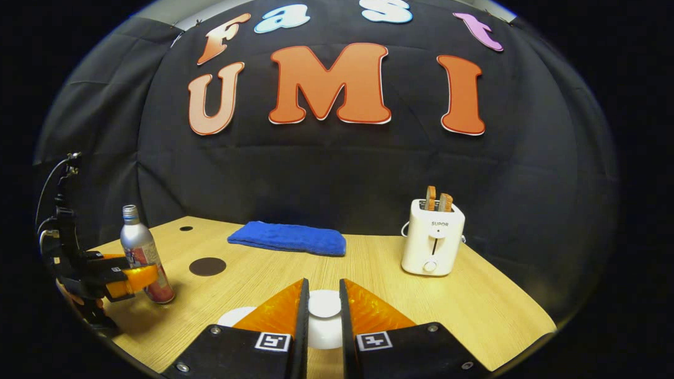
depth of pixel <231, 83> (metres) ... 0.577
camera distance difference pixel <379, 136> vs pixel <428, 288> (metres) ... 0.215
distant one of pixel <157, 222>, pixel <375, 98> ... pixel <157, 222>
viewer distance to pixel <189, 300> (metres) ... 0.245
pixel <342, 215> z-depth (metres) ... 0.649
